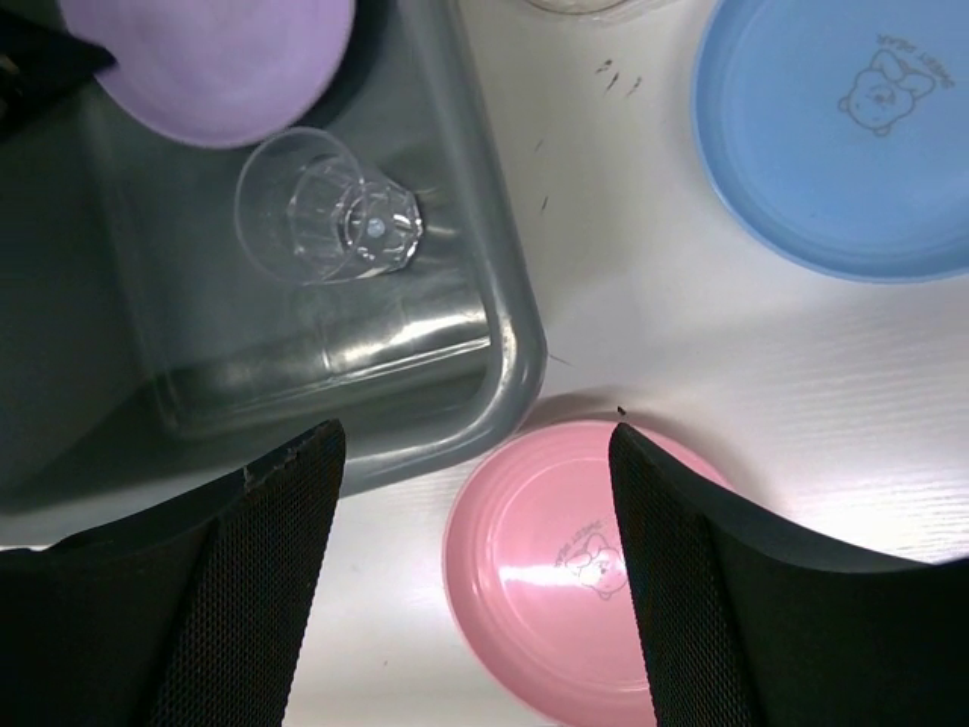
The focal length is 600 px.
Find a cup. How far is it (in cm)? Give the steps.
Pixel: (321, 218)
Edge pixels: (246, 164), (391, 271)
Size in the image = √((391 - 246)² + (271 - 164)²) = 180 px
Real size ≈ 12.8 cm
Depth = focal length · real size / size in the image = 600 · 12.8 / 180 = 42.7 cm
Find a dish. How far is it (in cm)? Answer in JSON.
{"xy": [833, 102], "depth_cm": 31.6}
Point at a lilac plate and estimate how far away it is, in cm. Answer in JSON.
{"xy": [217, 74], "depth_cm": 40.6}
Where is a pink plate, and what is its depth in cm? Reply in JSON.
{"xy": [536, 583], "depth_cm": 39.0}
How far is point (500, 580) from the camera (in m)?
0.396
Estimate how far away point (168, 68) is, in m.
0.408
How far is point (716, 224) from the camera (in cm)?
34.2
